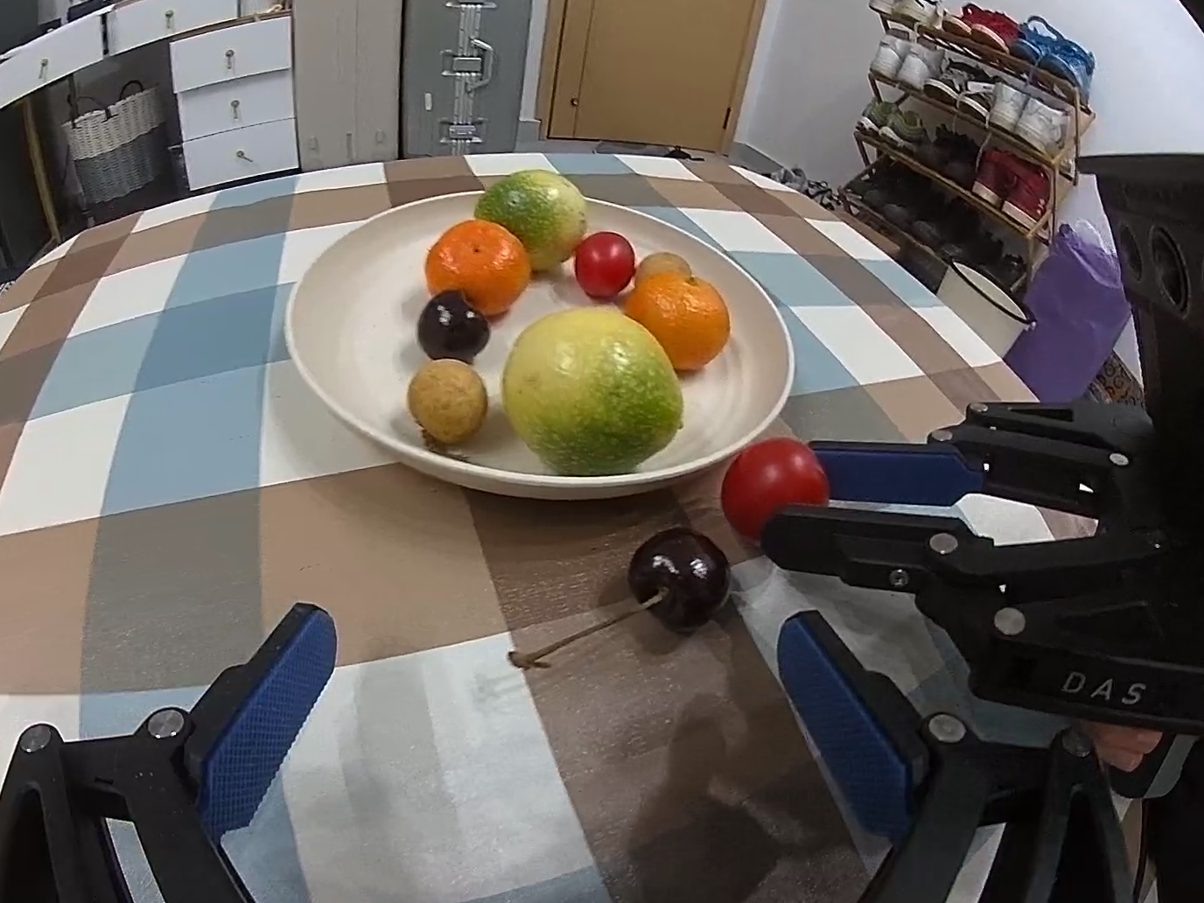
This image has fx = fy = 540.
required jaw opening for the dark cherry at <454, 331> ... 2.7 centimetres
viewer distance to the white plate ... 22.1 centimetres
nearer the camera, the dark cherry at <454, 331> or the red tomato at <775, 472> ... the red tomato
